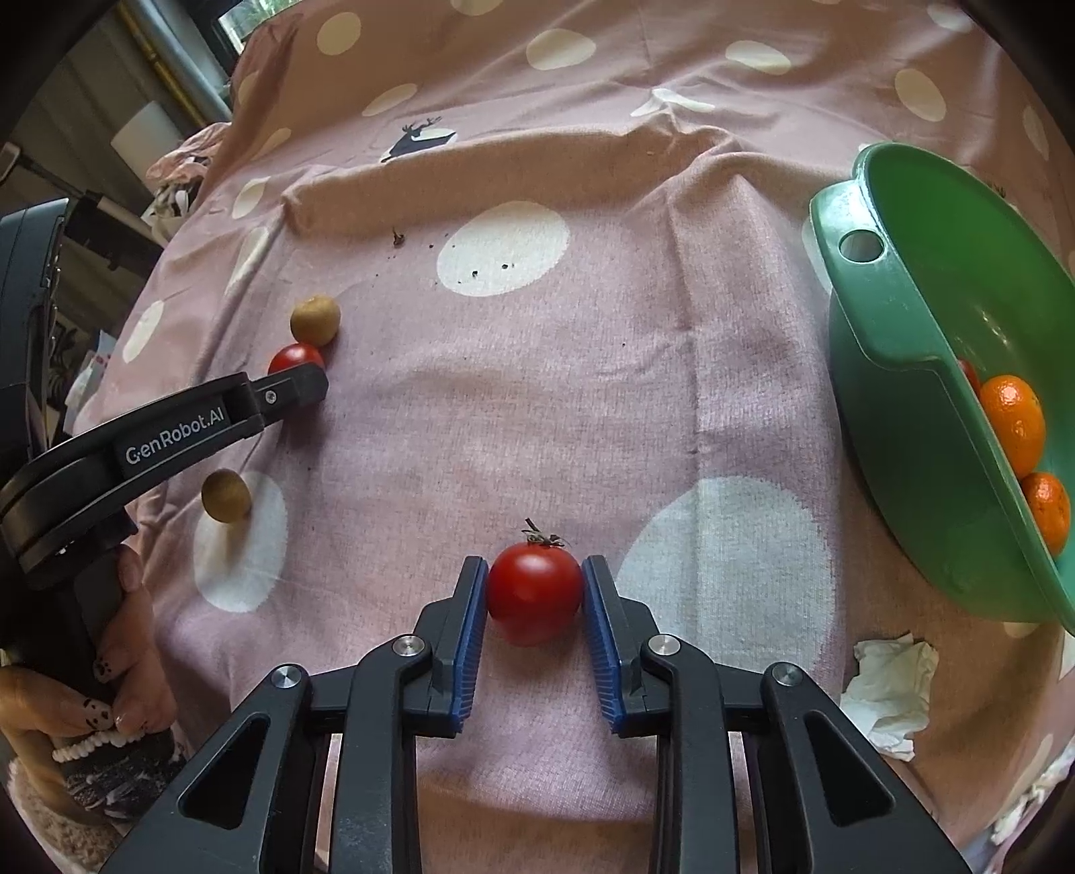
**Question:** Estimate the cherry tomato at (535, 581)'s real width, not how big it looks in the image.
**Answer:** ~28 mm

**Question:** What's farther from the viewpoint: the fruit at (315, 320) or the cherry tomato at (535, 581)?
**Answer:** the fruit

